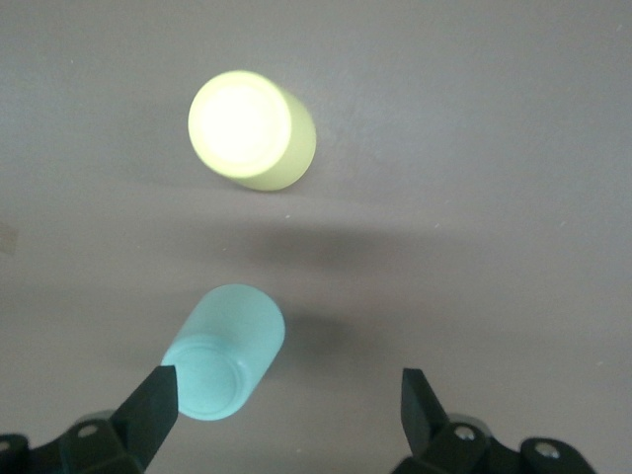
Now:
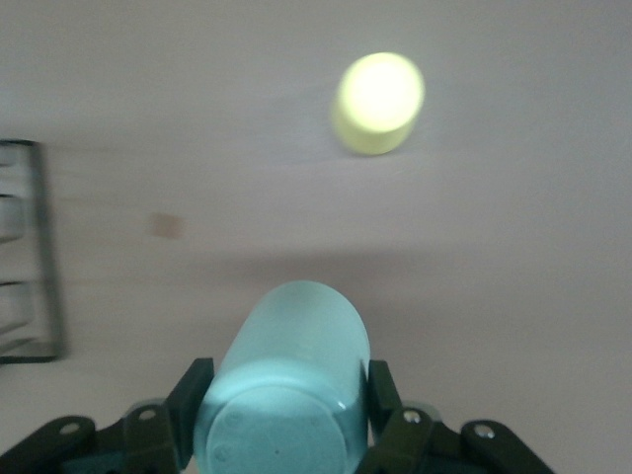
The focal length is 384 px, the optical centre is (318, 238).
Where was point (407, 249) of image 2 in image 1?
[289, 311]
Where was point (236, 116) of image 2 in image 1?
[96, 113]
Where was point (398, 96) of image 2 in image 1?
[262, 132]
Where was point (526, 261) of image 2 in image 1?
[430, 348]
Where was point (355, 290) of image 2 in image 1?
hidden
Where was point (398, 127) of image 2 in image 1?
[260, 173]
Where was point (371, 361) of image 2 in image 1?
on the gripper
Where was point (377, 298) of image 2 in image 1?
hidden
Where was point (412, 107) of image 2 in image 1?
[279, 149]
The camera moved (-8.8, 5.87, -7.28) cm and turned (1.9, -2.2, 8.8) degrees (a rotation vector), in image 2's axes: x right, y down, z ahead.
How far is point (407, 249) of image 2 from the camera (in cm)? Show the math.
In image 1: (289, 311)
Lens distortion: small
Corrected for the turn = (289, 311) rotated by (-1.9, 2.2, -8.8) degrees = (316, 327)
Shift in x = 316 - 407 = -91 px
Pixels from centre = 316 - 318 = -2 px
Depth = (focal length × move right - pixels from centre × move ahead) / shift = (384 × (-8.8) - (-2) × (-7.28)) / (-91) = (-3379.2 - 14.56) / (-91) = -3393.76 / (-91) = 37.3 cm
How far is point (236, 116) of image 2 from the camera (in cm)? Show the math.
In image 1: (96, 113)
Lens distortion: small
Corrected for the turn = (96, 113) rotated by (-1.9, 2.2, -8.8) degrees = (102, 163)
Shift in x = 102 - 236 = -134 px
Pixels from centre = 102 - 318 = -216 px
Depth = (focal length × move right - pixels from centre × move ahead) / shift = (384 × (-8.8) - (-216) × (-7.28)) / (-134) = (-3379.2 - 1572.48) / (-134) = -4951.68 / (-134) = 37.0 cm
